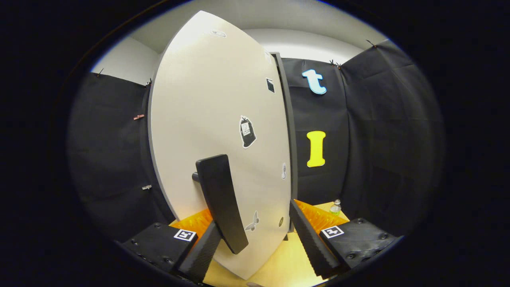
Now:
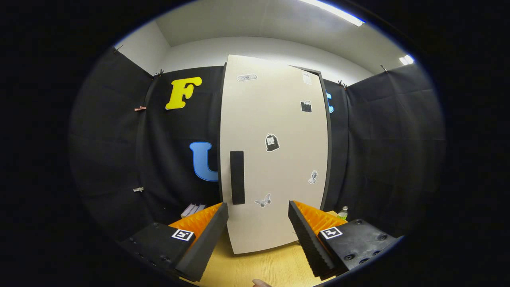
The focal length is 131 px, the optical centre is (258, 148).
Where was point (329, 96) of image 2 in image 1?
[319, 76]
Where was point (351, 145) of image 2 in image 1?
[352, 128]
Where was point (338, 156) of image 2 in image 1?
[338, 140]
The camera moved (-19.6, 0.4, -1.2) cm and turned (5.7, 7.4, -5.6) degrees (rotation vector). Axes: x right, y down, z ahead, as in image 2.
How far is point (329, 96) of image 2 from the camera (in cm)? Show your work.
In image 1: (319, 76)
Lens distortion: too large to triangulate
Estimated depth ~ 101.5 cm
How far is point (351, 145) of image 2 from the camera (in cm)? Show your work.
In image 1: (352, 128)
Lens distortion: too large to triangulate
Estimated depth ~ 103.4 cm
